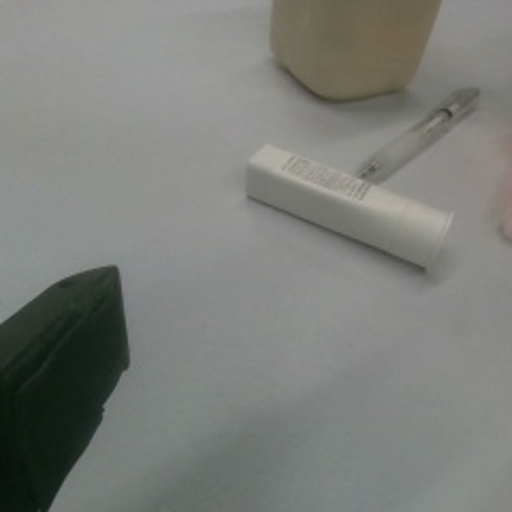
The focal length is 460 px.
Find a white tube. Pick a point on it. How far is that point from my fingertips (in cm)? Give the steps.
Where the fingertips would meet: at (325, 286), depth ≈ 11.4 cm
White tube: at (312, 190), depth ≈ 19.4 cm
Ahead = object depth - fingertip depth = 19.4 - 11.4 = 8.0 cm
Right of the fingertips ≈ 0.1 cm
Down from the fingertips ≈ -3.5 cm
Straight-line distance = √(ahead² + right² + down²) = √(8.0² + 0.1² + (-3.5)²) = 8.7 cm
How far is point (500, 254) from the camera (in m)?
0.210
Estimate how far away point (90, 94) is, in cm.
25.5
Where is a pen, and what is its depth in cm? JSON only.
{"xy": [406, 146], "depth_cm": 26.1}
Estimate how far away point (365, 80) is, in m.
0.276
